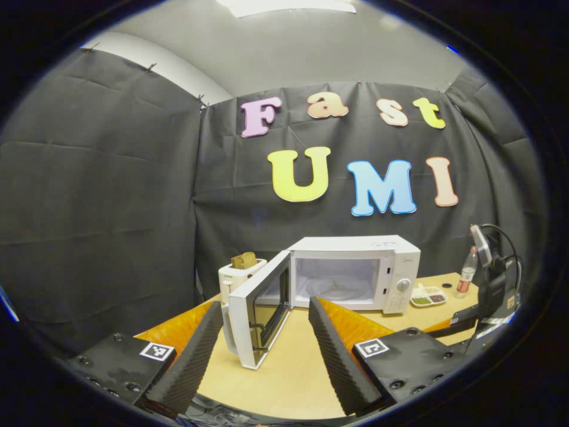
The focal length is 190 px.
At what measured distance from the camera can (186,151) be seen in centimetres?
106.7

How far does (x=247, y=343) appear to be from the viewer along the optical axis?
0.267 metres

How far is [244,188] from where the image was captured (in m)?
1.073

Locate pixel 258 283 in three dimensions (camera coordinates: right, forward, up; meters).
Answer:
(-0.048, 0.334, -0.150)

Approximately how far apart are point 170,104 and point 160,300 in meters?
1.413

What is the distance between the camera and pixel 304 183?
1017mm

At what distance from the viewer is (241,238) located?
41.78 inches

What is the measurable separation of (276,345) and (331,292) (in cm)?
33.4

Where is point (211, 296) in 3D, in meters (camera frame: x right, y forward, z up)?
(-0.493, 1.123, -0.658)

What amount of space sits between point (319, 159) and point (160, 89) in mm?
1207

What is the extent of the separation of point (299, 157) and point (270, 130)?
0.969 feet

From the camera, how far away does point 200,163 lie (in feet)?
3.767

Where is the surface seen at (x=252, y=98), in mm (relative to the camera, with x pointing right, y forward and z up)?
(-210, 1175, 988)

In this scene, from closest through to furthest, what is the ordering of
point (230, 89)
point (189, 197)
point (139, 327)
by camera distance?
point (139, 327) → point (189, 197) → point (230, 89)

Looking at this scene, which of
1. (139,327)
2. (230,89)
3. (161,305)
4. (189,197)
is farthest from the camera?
(230,89)

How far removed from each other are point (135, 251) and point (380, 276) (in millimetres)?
1026

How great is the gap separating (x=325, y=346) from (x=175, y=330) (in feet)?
0.314

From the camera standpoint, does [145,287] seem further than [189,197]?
No

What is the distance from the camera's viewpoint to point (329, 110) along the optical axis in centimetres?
102.0

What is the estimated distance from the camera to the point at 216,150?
114.9 centimetres

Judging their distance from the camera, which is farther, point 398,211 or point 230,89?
point 230,89

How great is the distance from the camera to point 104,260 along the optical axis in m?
0.514
